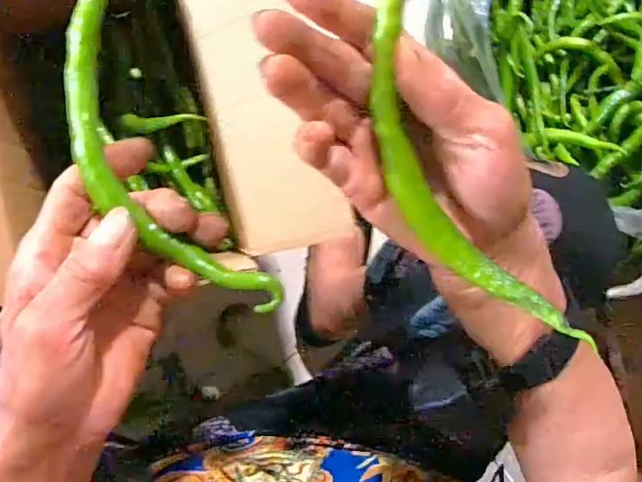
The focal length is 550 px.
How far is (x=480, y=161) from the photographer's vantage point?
0.227m

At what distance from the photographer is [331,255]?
25.35 inches

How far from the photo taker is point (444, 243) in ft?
0.780

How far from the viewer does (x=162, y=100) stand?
52.6cm

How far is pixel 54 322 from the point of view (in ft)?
0.656

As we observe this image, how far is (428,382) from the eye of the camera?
1.422 feet

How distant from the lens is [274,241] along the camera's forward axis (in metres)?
0.428
